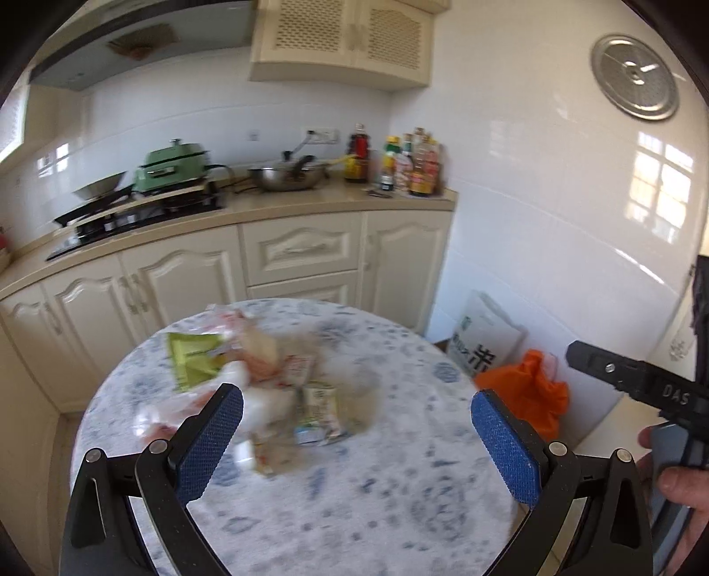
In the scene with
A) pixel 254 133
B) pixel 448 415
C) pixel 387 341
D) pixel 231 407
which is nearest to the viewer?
pixel 231 407

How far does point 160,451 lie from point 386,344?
37.3 centimetres

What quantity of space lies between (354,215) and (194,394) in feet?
2.547

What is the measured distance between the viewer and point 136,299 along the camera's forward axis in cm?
69.9

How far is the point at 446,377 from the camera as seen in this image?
1.202ft

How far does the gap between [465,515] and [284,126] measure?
145.9 cm

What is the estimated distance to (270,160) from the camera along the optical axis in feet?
3.770

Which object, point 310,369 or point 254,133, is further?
point 254,133

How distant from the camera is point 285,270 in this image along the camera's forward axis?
0.898 metres

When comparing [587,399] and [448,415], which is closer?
[448,415]

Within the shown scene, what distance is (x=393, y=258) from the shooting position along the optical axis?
1062mm

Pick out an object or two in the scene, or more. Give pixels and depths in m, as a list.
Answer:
- round table (399, 479): 0.246 m
- green pot (173, 169): 0.625 m
- green packet (193, 359): 0.280 m

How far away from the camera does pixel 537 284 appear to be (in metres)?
0.774

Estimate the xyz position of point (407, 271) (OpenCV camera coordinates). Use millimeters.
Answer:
(208, -162, 1134)

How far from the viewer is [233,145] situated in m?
1.028

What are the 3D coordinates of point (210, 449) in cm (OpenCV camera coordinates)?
(-5.0, 4.7, 7.7)

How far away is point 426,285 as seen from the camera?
1.232 m

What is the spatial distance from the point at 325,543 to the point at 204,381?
0.212 metres
